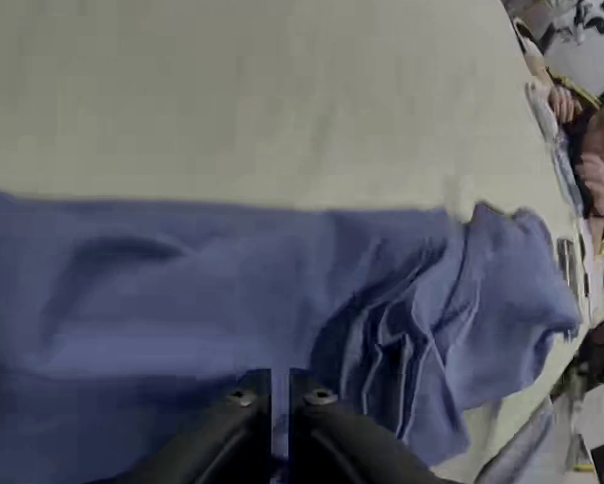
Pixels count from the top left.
If I'm looking through this camera, how far away is point <51, 102>? -> 9.8 cm
Point <511, 182> to point <58, 48>, how far? -> 41.6 cm
Which is nearer to us in this shot, point <511, 182> or point <58, 48>? -> Point <58, 48>
